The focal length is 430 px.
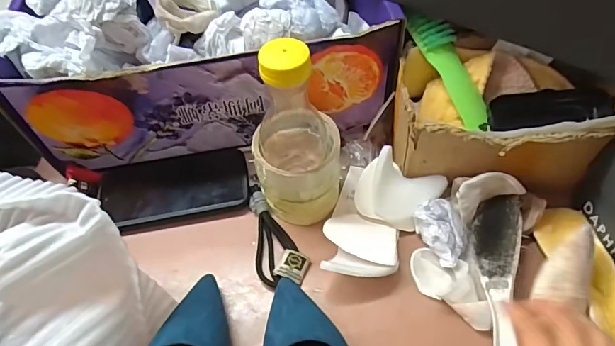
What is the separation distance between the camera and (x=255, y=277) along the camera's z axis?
42.5 cm

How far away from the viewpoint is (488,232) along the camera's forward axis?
393 millimetres

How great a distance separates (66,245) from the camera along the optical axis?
321 millimetres

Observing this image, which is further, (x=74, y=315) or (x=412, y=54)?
(x=412, y=54)

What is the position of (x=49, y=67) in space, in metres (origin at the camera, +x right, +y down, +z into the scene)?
(-0.237, -0.097, 0.396)

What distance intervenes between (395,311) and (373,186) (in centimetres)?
12.3

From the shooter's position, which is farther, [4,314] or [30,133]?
[30,133]

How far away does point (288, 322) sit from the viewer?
0.35 meters

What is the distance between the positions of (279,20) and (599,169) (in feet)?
1.08

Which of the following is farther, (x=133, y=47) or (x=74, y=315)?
(x=133, y=47)

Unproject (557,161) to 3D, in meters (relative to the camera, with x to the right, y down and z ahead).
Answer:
(0.238, -0.011, 0.410)

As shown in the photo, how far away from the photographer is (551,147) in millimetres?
395

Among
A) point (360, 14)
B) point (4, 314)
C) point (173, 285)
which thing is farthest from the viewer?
point (360, 14)

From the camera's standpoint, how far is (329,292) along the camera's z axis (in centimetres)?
40.9

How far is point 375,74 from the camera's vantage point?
1.522ft

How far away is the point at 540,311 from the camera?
0.33 metres

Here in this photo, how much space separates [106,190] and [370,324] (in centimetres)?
33.3

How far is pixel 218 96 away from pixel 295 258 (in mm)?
182

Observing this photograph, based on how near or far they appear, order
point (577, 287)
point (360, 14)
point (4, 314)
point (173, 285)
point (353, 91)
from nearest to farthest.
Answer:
point (4, 314) < point (577, 287) < point (173, 285) < point (353, 91) < point (360, 14)

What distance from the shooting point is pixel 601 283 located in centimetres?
38.7

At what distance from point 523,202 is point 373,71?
20.2cm

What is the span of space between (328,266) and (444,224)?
11.9cm

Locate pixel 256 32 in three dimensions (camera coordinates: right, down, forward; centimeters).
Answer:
(-4.9, -13.6, 41.5)
